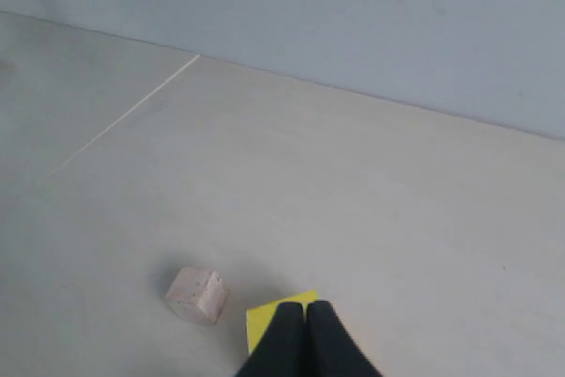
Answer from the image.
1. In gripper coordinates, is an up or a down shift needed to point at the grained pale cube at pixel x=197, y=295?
Down.
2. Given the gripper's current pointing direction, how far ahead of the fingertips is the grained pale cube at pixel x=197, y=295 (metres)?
0.285 metres.
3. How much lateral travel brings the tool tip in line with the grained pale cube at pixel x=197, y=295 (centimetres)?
Left: 9.5 centimetres.
